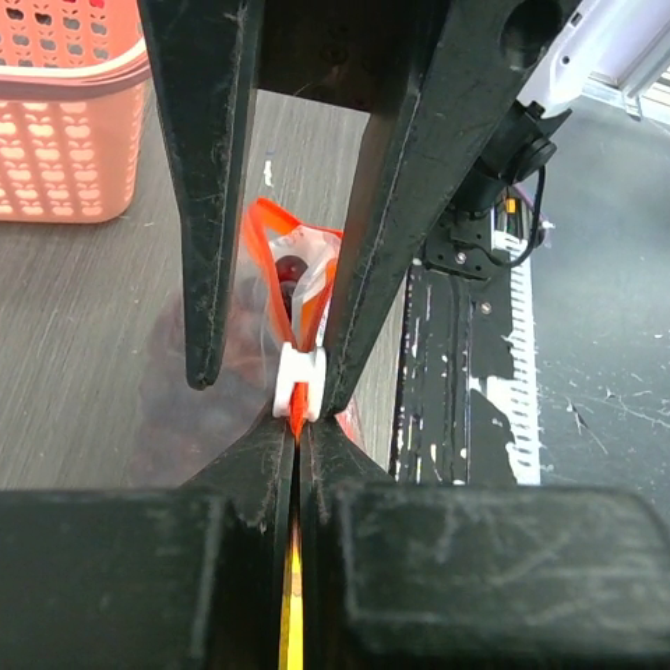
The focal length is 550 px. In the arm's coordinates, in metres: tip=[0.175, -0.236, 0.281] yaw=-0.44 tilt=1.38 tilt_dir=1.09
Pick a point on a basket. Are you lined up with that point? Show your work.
Basket: at (0, 108)
Going straight down, the gripper lands at: (294, 399)
Offset right in the picture ~ -0.162 m
Offset up in the picture ~ 0.221 m
Picture right, in the arm's axes = (cos(yaw), sin(yaw)) = (cos(-0.44), sin(-0.44)) = (0.905, -0.426)
Picture up, in the arm's axes = (-sin(yaw), cos(yaw)) = (0.426, 0.905)
Move = offset right * picture right + offset up * picture up = -0.162 * (0.905, -0.426) + 0.221 * (0.426, 0.905) = (-0.052, 0.269) m
Target = tip + move = (0.175, -0.236) + (-0.052, 0.269) = (0.123, 0.033) m
Length of the move = sqrt((-0.052)**2 + 0.269**2) = 0.274 m
Lined up (within 0.02 m)? 0.274 >= 0.02, so no
